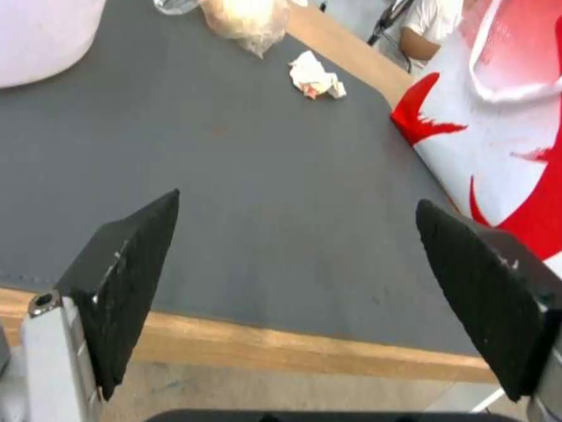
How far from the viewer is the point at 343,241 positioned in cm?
26.6

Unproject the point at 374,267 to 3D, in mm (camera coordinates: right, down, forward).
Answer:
(81, 37, 270)

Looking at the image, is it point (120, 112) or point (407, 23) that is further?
point (407, 23)

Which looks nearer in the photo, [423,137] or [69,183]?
[69,183]

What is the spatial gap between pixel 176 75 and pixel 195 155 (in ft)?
0.243

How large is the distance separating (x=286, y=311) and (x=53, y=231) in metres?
0.128

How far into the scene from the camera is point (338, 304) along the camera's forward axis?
0.726ft

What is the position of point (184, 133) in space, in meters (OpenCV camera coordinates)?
(-0.072, -0.044, 0.230)

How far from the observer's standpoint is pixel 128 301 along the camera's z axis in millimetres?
89

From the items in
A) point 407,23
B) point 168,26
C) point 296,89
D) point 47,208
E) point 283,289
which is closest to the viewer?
point 47,208

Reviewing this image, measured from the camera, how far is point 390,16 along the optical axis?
2227 millimetres

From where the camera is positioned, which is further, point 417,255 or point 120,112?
point 417,255

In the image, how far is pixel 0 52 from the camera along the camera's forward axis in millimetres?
148

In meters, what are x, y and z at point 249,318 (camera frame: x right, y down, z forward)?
(-0.018, 0.045, 0.175)

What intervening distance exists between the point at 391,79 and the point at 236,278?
673 millimetres

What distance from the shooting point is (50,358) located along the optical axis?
62mm

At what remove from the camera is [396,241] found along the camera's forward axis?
12.39 inches

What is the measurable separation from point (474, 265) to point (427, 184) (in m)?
0.372

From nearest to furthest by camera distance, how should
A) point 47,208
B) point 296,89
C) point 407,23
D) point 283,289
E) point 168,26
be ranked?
1. point 47,208
2. point 283,289
3. point 168,26
4. point 296,89
5. point 407,23

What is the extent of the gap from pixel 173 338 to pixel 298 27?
553 mm

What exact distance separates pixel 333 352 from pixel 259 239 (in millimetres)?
73

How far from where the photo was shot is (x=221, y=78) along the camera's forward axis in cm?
30.0

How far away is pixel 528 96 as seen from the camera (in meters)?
0.323
